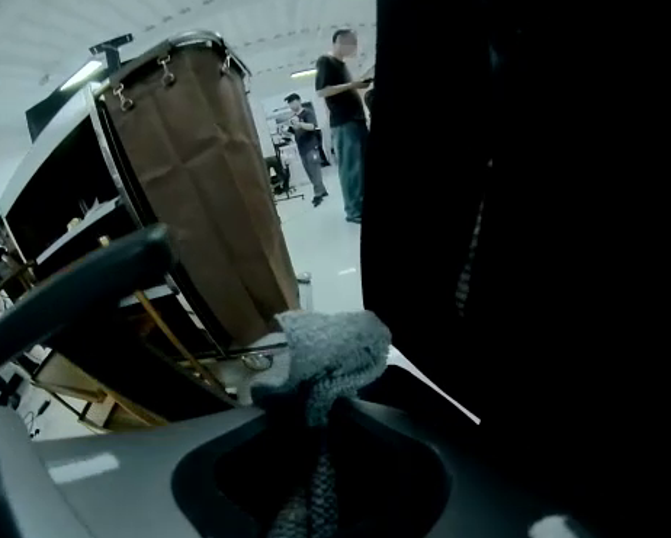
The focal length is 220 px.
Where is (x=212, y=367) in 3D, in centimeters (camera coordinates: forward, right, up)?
(80.7, -52.5, -41.9)

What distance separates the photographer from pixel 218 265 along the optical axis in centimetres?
57.7

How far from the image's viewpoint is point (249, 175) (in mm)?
524

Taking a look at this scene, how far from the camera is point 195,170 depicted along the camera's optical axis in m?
0.450

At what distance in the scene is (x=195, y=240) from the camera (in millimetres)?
521

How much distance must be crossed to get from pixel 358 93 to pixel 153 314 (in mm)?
2045

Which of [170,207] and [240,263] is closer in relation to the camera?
[170,207]

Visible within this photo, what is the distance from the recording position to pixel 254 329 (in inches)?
28.17

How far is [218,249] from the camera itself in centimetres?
56.1

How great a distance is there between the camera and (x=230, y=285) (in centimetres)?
61.5

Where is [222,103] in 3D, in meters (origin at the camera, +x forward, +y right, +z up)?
(0.412, -0.253, 0.390)

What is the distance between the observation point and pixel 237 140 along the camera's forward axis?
0.477 m

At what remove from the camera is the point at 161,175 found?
420mm

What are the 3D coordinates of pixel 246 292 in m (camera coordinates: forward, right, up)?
(0.654, -0.281, -0.074)

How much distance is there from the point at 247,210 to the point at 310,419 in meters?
0.519

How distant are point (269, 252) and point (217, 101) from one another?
0.403 metres

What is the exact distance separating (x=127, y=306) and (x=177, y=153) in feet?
1.786

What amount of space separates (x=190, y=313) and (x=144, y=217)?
0.307m

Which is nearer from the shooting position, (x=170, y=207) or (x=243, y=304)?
(x=170, y=207)

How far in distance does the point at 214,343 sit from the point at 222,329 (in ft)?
0.198
